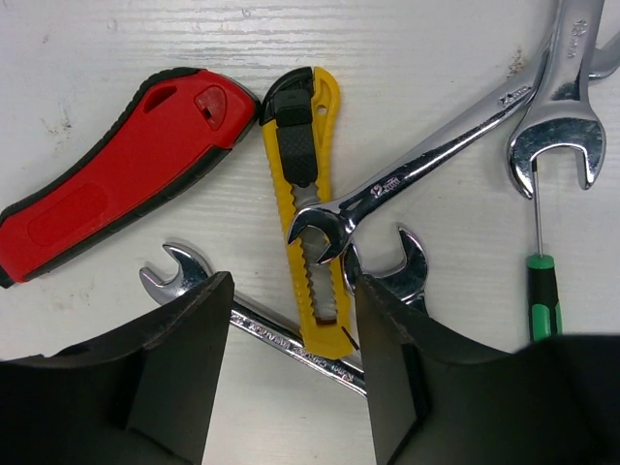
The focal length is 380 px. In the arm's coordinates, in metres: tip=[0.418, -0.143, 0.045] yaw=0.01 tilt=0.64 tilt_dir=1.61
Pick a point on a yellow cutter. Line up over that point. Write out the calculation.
Yellow cutter: pixel (308, 194)
Where the gripper would land: (294, 268)
Error right in the image ≈ 0.006 m
Error up in the image ≈ 0.032 m
Image right, in the arm's axes = (cos(yaw), sin(yaw)) = (cos(0.01), sin(0.01)) = (1.000, 0.010)
Image up, in the arm's axes = (-sin(yaw), cos(yaw)) = (-0.010, 1.000)
Move = error right * image right + error up * image up = 0.006 * (1.000, 0.010) + 0.032 * (-0.010, 1.000) = (0.006, 0.032) m
Target = tip + move = (0.418, -0.143) + (0.006, 0.032) = (0.424, -0.111) m
Distance to move = sqrt(0.006^2 + 0.032^2) = 0.033 m
Lined up to begin with (within 0.02 m)? 0.033 >= 0.02, so no
